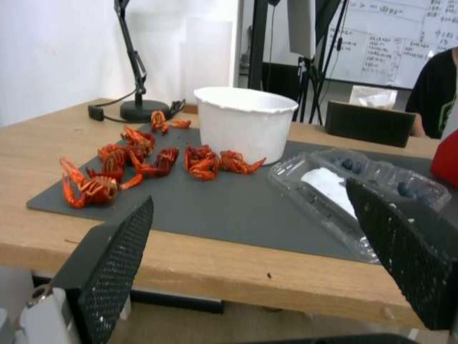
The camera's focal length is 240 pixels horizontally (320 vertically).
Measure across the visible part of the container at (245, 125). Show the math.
True size ≈ 18.2 cm
Edges: (199, 115), (287, 134)
Size in the image = √((287 - 199)² + (134 - 115)²) = 90 px
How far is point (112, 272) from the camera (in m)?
0.081
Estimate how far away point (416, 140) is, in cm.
78.7
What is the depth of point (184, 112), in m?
0.792
